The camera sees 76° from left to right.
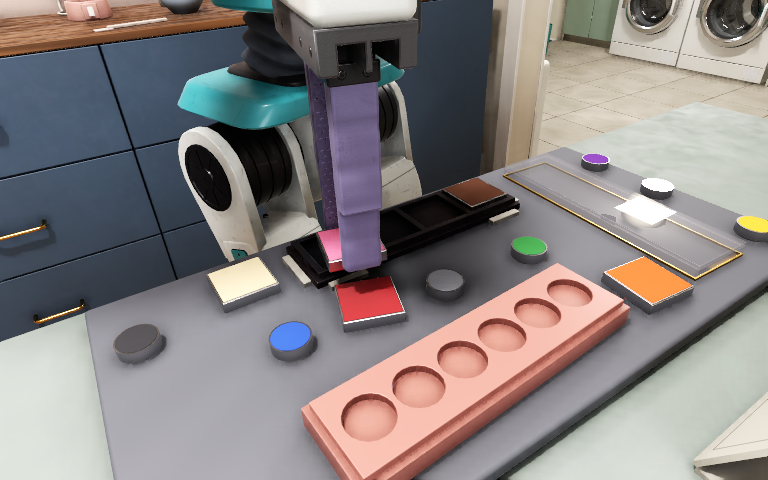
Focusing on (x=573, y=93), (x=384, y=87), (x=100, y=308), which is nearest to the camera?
(x=100, y=308)

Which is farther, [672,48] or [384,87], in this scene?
[672,48]

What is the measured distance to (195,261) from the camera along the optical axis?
4.809 feet

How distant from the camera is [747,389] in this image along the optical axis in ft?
0.909

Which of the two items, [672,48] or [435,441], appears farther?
[672,48]

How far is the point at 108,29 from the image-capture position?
44.24 inches

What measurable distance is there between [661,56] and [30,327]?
14.474 ft

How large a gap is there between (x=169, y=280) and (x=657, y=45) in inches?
160.47

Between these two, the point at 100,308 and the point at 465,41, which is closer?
the point at 100,308

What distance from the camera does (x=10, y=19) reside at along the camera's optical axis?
132.9cm

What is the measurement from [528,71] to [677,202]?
5.022 ft

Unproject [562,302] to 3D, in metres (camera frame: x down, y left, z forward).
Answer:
(0.039, -0.110, 0.303)

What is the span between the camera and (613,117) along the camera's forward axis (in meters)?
2.971

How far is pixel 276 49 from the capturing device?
65.5cm

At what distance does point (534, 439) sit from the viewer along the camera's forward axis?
24.1 cm

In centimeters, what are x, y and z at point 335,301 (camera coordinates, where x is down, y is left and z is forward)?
(4.2, 3.3, 33.2)

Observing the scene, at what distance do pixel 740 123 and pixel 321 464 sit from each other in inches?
26.12

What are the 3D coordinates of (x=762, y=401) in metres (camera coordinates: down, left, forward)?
(0.085, -0.200, 0.259)

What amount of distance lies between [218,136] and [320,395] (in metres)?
0.471

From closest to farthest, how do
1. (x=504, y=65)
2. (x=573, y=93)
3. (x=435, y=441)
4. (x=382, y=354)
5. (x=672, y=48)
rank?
(x=435, y=441) → (x=382, y=354) → (x=504, y=65) → (x=573, y=93) → (x=672, y=48)

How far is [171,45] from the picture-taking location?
1.176 metres

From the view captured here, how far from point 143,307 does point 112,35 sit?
1.024 meters

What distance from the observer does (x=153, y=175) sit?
1289 millimetres
